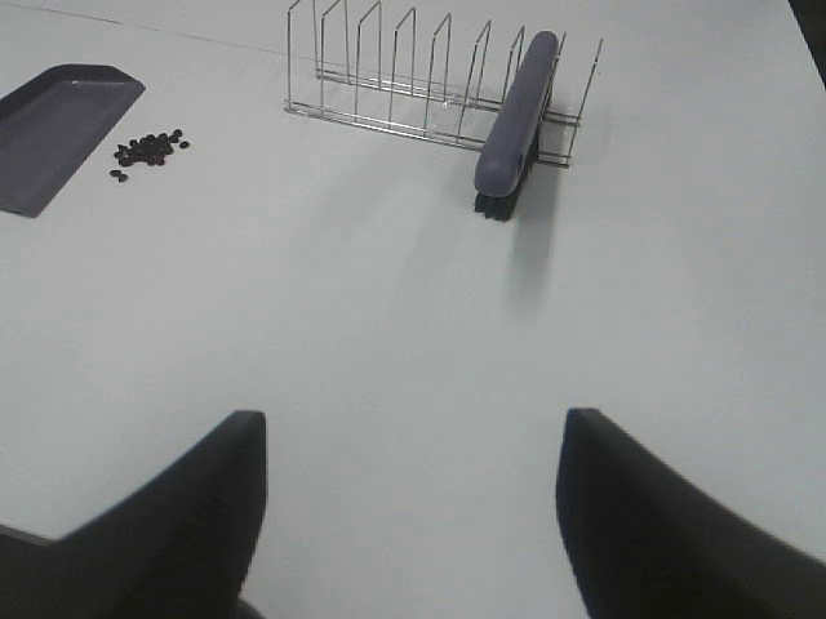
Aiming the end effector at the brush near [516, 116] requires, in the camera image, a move up.
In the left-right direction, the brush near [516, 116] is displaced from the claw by 8.3 cm right.
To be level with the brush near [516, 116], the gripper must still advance 37.9 cm.
